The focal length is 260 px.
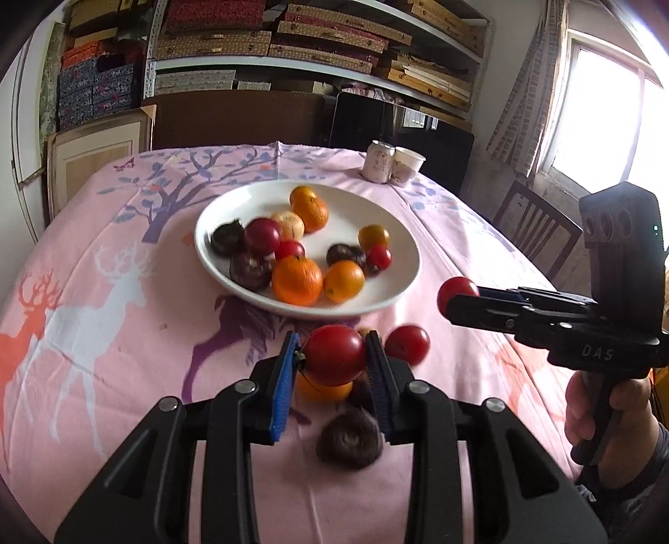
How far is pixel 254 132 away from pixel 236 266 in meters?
1.101

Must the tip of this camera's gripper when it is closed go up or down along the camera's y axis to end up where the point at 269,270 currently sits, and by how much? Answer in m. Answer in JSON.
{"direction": "up", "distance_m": 0.040}

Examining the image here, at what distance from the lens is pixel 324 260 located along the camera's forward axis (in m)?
0.289

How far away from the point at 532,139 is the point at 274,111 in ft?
4.538

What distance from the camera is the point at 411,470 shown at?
5.39 inches

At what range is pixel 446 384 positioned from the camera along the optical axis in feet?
0.655

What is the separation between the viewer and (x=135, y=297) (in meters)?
0.197

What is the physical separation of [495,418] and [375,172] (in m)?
0.558

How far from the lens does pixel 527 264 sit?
404mm

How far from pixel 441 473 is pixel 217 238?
256 millimetres

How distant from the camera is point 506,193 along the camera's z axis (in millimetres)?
1249

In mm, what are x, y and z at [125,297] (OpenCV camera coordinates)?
(-201, 21, 192)

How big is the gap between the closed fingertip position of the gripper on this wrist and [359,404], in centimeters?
7.0

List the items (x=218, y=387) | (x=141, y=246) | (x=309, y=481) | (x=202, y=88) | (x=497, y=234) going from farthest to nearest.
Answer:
(x=202, y=88), (x=497, y=234), (x=141, y=246), (x=218, y=387), (x=309, y=481)

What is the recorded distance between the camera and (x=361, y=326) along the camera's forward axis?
23.6 centimetres

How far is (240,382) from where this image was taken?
80 mm

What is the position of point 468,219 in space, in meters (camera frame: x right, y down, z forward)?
(0.293, -0.119, 0.483)

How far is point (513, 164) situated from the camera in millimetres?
1126

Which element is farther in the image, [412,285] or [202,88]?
[202,88]

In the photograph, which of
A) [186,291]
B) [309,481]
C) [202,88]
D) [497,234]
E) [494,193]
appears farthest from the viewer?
[494,193]

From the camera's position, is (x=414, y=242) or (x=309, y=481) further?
(x=414, y=242)

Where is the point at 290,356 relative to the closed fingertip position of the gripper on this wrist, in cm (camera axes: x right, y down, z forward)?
(-1.6, -0.1, -2.9)

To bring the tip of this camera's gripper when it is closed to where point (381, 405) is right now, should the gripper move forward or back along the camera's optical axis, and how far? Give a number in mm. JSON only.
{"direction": "back", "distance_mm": 51}

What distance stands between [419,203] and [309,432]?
0.483 meters

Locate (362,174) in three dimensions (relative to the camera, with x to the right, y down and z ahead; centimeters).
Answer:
(7.5, -23.6, 56.5)

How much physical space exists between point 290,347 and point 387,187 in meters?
0.516
